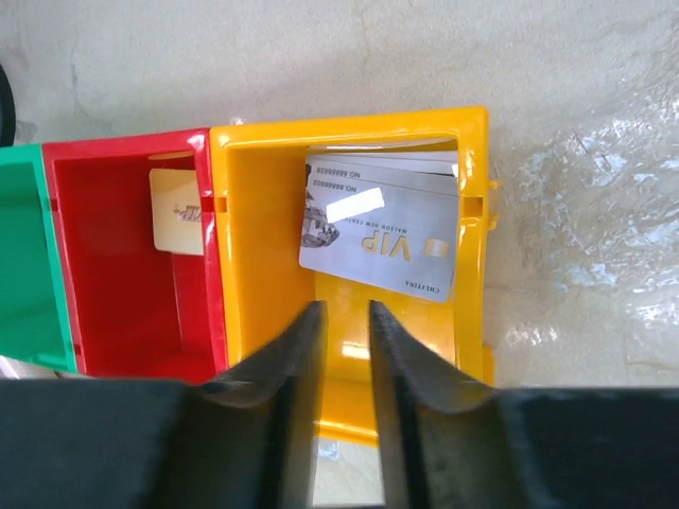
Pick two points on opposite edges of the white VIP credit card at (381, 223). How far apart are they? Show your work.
Real size ≈ 5.3 cm
Endpoints: (369, 283), (389, 184)
Size in pixels = √((389 − 369)² + (283 − 184)²) = 101 px
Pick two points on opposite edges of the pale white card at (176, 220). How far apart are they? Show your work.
Real size ≈ 5.3 cm
Endpoints: (173, 169), (179, 252)
Size in pixels = √((179 − 173)² + (252 − 169)²) = 83 px
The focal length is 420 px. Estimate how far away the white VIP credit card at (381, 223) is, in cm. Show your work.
Depth = focal length × real size ÷ size in pixels = 420 × 5.3 ÷ 101 = 22.0 cm
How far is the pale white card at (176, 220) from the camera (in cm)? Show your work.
Depth = focal length × real size ÷ size in pixels = 420 × 5.3 ÷ 83 = 26.8 cm
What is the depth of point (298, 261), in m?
0.242
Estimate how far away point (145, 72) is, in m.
0.289
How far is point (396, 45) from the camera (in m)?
0.221
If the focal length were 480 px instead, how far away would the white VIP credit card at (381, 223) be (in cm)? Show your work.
Depth = focal length × real size ÷ size in pixels = 480 × 5.3 ÷ 101 = 25.2 cm
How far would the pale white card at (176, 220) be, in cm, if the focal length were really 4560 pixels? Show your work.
Depth = focal length × real size ÷ size in pixels = 4560 × 5.3 ÷ 83 = 291.2 cm
